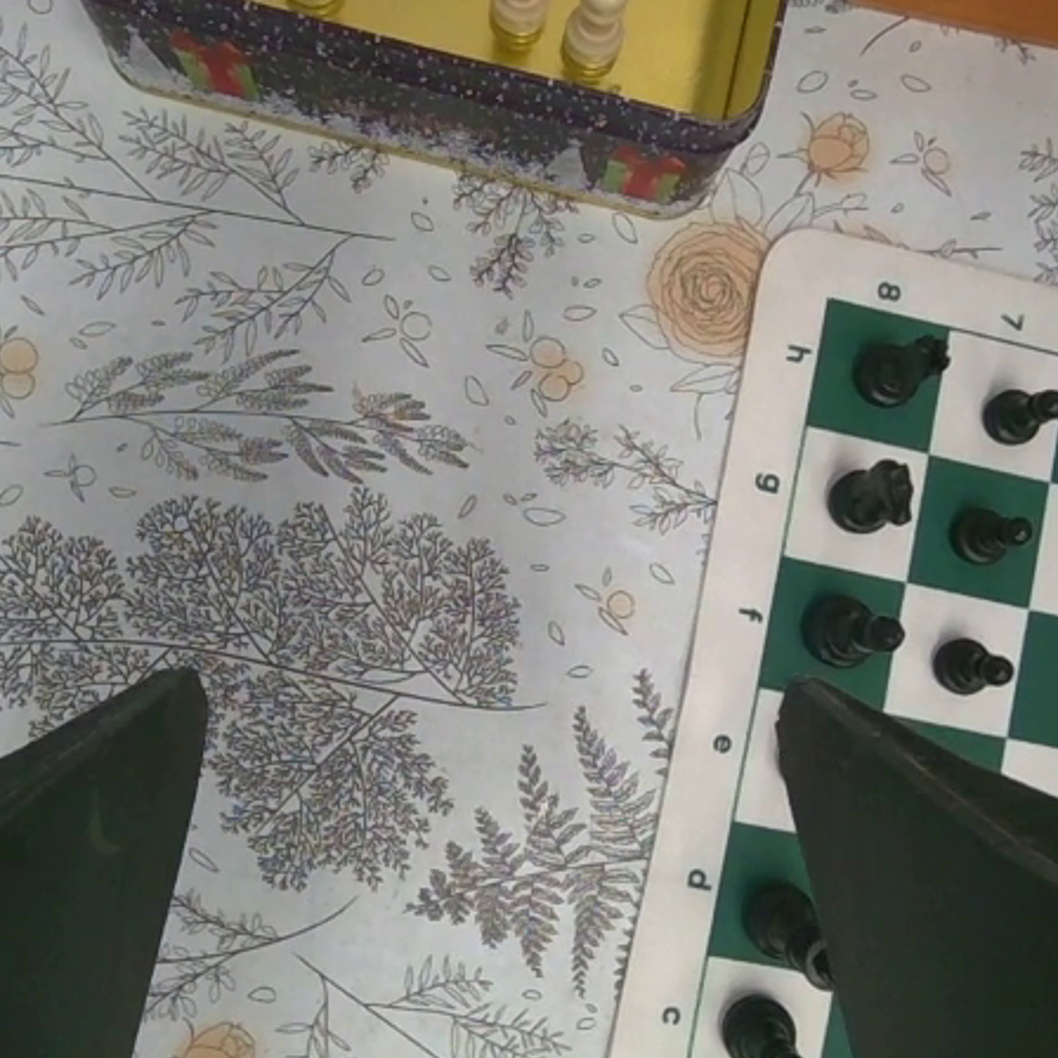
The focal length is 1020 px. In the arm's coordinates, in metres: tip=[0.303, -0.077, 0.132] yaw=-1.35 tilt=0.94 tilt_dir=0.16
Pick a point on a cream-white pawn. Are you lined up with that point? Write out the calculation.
Cream-white pawn: at (591, 38)
Going straight down, the gripper lands at: (461, 667)
Error right in the image ≈ 0.032 m
Error up in the image ≈ 0.167 m
Image right, in the arm's axes = (cos(yaw), sin(yaw)) = (cos(-1.35), sin(-1.35)) = (0.219, -0.976)
Image up, in the arm's axes = (-sin(yaw), cos(yaw)) = (0.976, 0.219)
Move = error right × image right + error up × image up = 0.032 × (0.219, -0.976) + 0.167 × (0.976, 0.219) = (0.170, 0.005) m
Target = tip + move = (0.303, -0.077) + (0.170, 0.005) = (0.473, -0.072) m
Length of the move = √(0.170² + 0.005²) = 0.170 m
Lined up (within 0.02 m)? 0.170 ≥ 0.02, so no
